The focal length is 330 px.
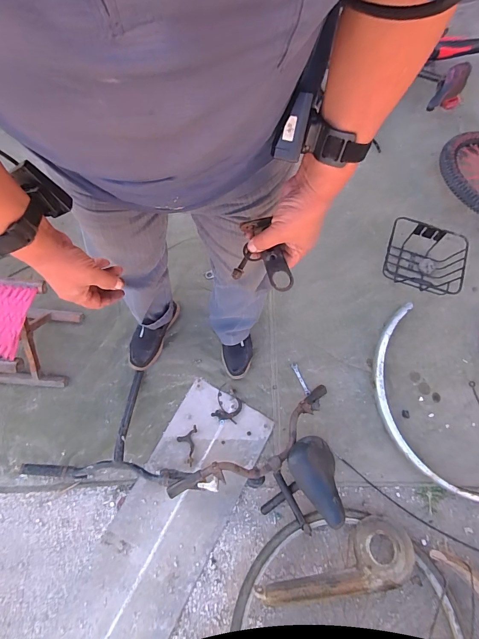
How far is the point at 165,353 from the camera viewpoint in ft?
3.758

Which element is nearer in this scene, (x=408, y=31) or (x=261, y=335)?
(x=408, y=31)

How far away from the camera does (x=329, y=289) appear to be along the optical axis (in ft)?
3.889

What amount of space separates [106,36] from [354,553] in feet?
3.708

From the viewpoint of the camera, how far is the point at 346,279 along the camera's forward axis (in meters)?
1.219

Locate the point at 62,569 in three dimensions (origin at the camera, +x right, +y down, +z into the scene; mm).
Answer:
(-492, 696, 921)

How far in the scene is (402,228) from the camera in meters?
1.235

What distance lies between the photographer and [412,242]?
125.3 centimetres

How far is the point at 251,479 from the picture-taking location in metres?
0.883

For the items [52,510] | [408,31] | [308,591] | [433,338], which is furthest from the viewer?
[433,338]

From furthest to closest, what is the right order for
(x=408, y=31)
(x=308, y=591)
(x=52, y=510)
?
(x=52, y=510) → (x=308, y=591) → (x=408, y=31)

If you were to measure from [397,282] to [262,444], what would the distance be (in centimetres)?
75.1

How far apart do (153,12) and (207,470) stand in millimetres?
930

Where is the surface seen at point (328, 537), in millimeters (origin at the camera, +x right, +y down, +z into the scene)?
(252, 622, 942)

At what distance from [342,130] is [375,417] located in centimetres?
91.8

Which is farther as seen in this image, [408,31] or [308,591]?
[308,591]

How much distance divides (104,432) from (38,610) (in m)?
0.466

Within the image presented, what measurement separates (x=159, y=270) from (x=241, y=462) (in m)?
0.623

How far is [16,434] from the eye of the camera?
1.022 meters

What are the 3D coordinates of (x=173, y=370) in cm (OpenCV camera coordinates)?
(-22.3, 17.2, 111.7)

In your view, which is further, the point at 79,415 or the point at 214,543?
the point at 79,415

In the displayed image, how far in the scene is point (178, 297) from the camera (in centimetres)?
117.6

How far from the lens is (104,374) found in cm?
110.0
